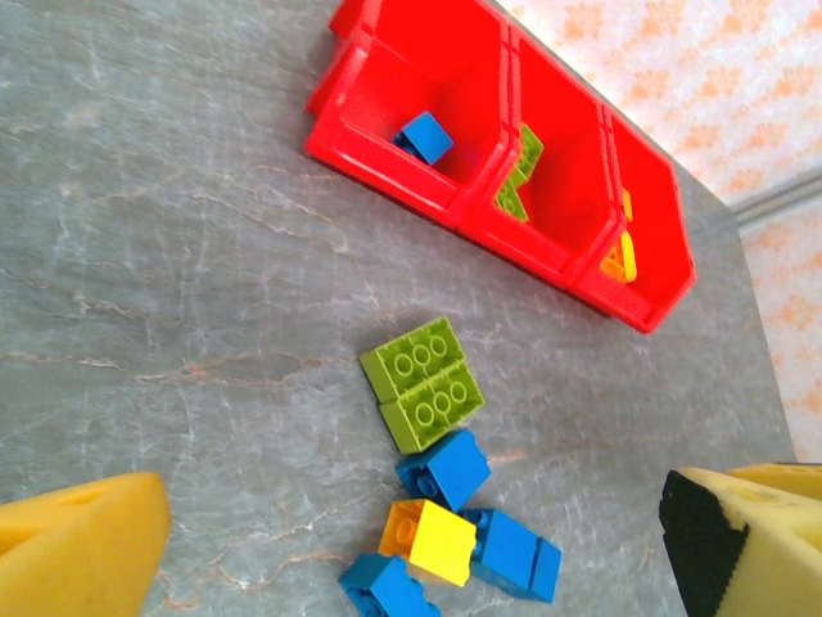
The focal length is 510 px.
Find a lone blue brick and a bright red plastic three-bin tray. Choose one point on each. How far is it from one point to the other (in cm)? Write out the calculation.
Lone blue brick: at (424, 134), depth ≈ 36.2 cm
Bright red plastic three-bin tray: at (385, 174), depth ≈ 32.8 cm
Gap in the image plane ≈ 4.6 cm
Depth gap = 36.2 - 32.8 = 3.4 cm
Distance = √(gap in the image plane² + depth gap²) = √(4.6² + 3.4²) = 5.7 cm
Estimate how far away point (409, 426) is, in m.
0.29
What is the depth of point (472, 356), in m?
0.37
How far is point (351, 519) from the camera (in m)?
0.27
